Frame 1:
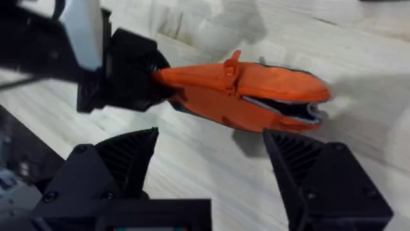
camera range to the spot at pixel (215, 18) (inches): 14.2
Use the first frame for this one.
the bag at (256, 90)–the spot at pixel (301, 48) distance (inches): 4.6
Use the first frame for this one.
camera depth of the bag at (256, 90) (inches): 9.6
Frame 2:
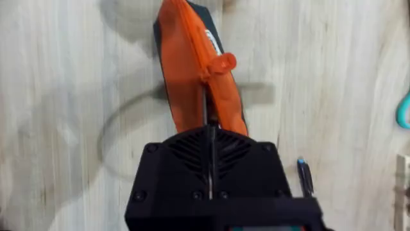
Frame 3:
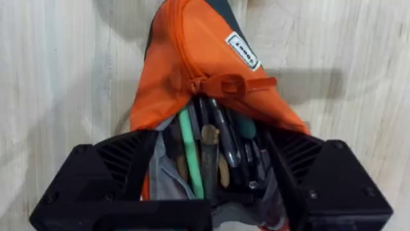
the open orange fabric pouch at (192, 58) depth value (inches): 7.1
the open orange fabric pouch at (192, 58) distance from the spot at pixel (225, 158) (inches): 4.0
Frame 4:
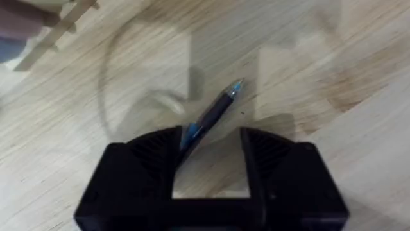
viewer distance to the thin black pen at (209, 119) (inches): 7.9
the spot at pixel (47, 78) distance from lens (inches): 8.1
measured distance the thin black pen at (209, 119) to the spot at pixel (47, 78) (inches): 5.7
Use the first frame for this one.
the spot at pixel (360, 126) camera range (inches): 11.1
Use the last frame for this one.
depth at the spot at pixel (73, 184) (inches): 8.8
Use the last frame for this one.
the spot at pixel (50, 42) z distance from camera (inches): 7.8
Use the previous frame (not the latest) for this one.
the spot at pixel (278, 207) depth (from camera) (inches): 8.3
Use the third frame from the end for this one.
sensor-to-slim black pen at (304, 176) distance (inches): 13.8
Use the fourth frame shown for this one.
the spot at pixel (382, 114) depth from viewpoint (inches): 8.0
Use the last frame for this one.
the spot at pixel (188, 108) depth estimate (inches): 8.2
